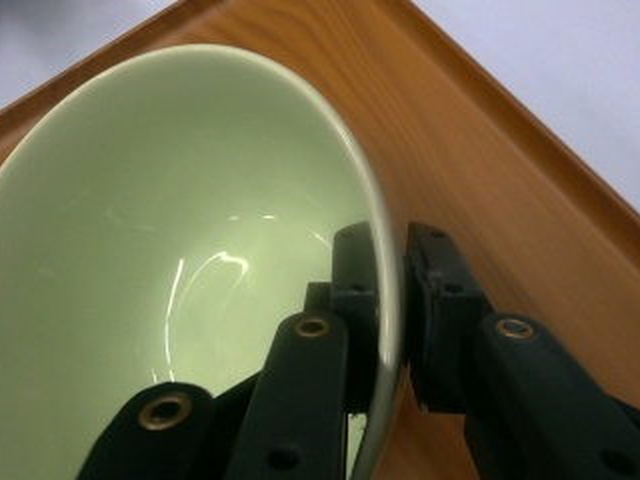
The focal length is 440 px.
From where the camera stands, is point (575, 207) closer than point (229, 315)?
Yes

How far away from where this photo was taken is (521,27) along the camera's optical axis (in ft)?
0.63

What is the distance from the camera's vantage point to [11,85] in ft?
0.93

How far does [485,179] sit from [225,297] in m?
0.11

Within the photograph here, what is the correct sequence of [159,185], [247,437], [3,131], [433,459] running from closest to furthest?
1. [247,437]
2. [433,459]
3. [159,185]
4. [3,131]

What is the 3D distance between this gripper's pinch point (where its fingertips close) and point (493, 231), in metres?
0.07

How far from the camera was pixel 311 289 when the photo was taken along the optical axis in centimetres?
9.0

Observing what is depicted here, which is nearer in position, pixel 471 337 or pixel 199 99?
pixel 471 337

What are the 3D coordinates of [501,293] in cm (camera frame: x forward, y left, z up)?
(14.9, -6.4, -1.9)

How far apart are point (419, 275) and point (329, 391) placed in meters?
0.03

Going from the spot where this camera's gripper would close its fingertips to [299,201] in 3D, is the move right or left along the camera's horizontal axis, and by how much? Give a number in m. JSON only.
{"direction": "left", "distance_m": 0.023}

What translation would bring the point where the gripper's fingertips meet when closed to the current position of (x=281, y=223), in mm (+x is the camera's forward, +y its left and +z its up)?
(63, 31, 13)

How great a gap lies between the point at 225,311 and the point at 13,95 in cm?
21.6

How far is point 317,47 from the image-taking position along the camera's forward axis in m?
0.22

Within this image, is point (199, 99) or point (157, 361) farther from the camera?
point (157, 361)

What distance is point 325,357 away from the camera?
65 millimetres

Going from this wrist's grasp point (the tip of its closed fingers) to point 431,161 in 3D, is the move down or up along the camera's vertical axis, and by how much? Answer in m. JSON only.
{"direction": "up", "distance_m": 0.039}

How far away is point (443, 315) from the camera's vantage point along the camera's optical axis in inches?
2.89

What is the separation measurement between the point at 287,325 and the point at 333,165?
63mm

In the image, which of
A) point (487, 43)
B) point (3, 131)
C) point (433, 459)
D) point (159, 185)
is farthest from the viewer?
point (3, 131)

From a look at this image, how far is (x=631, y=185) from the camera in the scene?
6.00 inches

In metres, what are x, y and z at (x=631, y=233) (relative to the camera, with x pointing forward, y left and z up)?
(0.139, -0.105, 0.002)

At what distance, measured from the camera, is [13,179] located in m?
0.14

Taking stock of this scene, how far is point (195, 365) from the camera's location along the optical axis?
0.17m

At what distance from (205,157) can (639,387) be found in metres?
0.17

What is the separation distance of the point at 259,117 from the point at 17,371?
11.4 cm

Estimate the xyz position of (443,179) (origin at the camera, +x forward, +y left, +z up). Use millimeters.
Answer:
(172, -50, 25)
